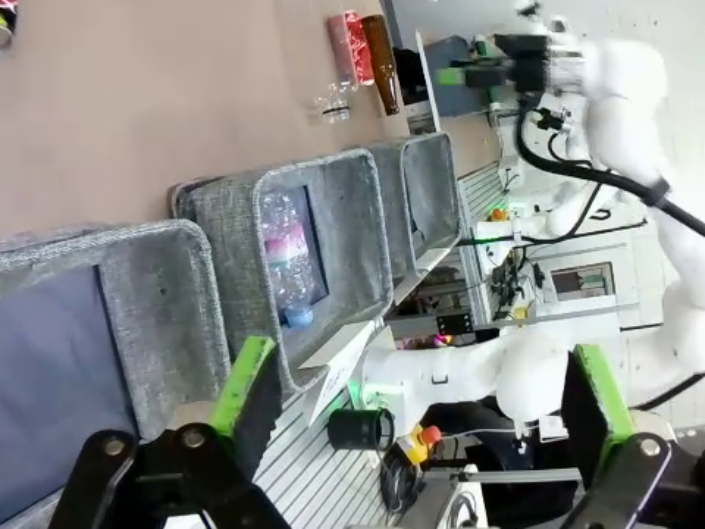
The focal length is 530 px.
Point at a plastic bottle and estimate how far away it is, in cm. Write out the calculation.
Location: (281, 228)
Endpoints: (276, 191), (301, 326)
Apparent size = sqrt((301 - 276)**2 + (326 - 191)**2) = 137 px
Physical size ~ 17.2 cm
Distance from the camera = focal length * physical size / apparent size = 530 * 17.2 / 137 = 66.5 cm
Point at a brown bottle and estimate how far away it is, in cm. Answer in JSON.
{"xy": [376, 31], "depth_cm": 100.6}
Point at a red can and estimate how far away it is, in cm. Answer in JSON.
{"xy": [347, 34], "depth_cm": 87.8}
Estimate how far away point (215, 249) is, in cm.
46.7
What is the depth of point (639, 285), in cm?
292.1
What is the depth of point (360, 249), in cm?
72.9
